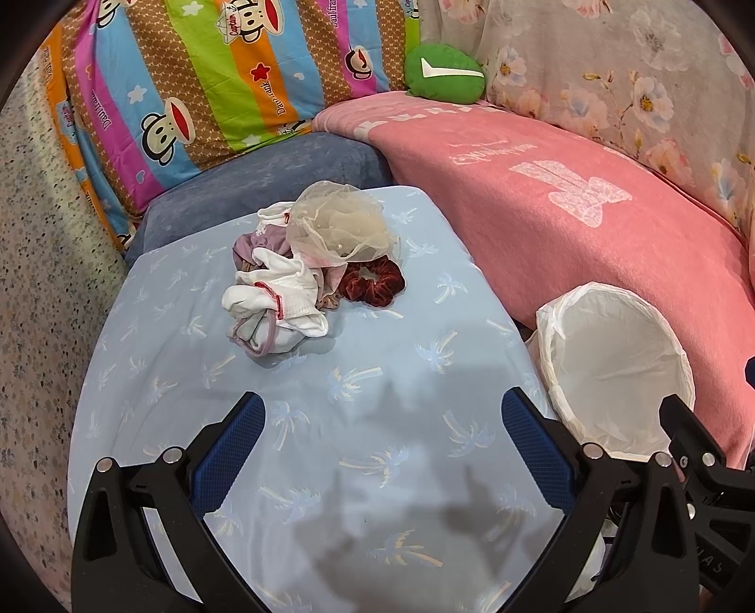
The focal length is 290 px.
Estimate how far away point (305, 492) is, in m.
0.21
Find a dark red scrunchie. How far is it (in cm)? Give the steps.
Pixel: (378, 292)
Opposite edges: (345, 272), (404, 286)
Apparent span = √((404 - 345)² + (286 - 272)²) = 61 px
True span ≈ 7.2 cm
Distance from the camera = focal length × true span / apparent span = 290 × 7.2 / 61 = 34.2 cm
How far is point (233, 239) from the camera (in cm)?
46.5
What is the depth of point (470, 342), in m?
0.30
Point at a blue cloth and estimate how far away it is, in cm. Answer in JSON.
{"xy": [263, 177], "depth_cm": 68.4}
